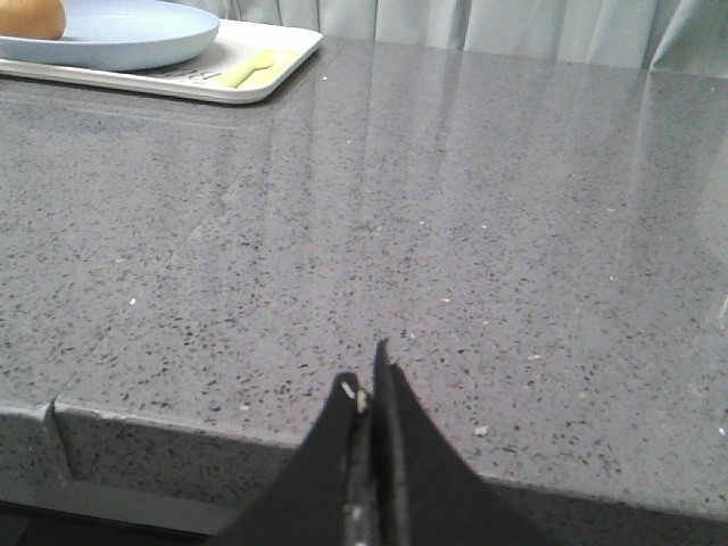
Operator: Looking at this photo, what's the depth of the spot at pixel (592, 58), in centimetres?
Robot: About 67.6cm
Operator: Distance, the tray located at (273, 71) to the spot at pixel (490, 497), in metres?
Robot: About 0.498m
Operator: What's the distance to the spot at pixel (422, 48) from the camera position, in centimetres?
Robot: About 68.1cm
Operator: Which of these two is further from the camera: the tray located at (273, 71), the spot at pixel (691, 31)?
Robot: The spot at pixel (691, 31)
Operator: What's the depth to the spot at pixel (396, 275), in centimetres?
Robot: About 25.9cm
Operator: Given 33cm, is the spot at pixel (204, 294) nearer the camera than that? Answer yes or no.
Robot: Yes
